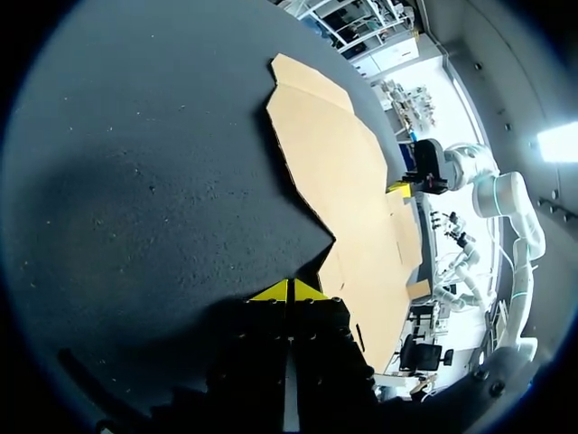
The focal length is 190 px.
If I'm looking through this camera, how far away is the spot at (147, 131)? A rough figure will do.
Around 6 centimeters.
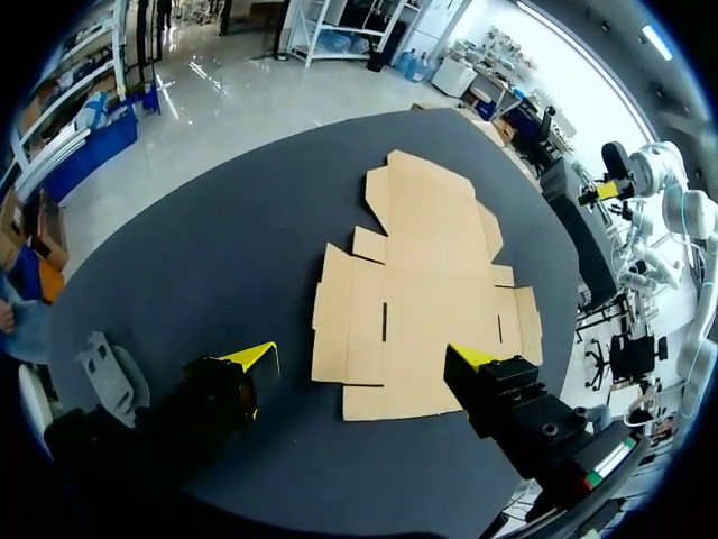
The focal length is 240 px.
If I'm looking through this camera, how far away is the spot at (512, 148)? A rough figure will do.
Around 295 centimeters.
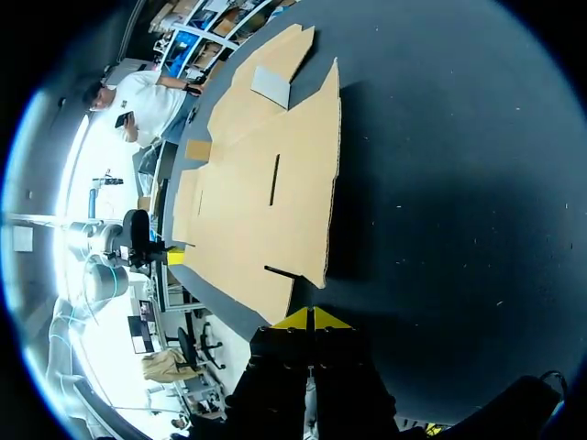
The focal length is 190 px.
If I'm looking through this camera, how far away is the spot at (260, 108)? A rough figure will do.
Around 18 centimeters.
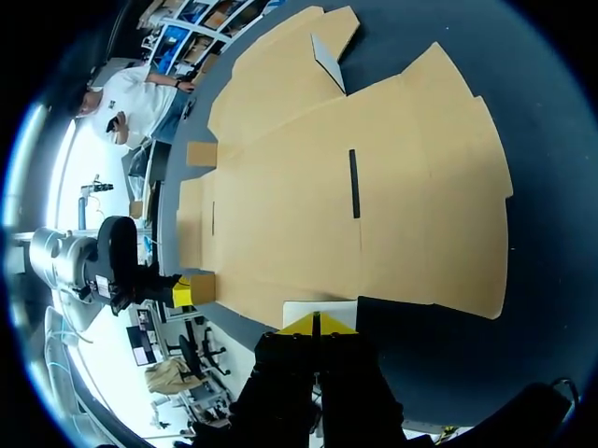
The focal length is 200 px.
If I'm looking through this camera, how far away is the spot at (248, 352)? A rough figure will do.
Around 158 centimeters.
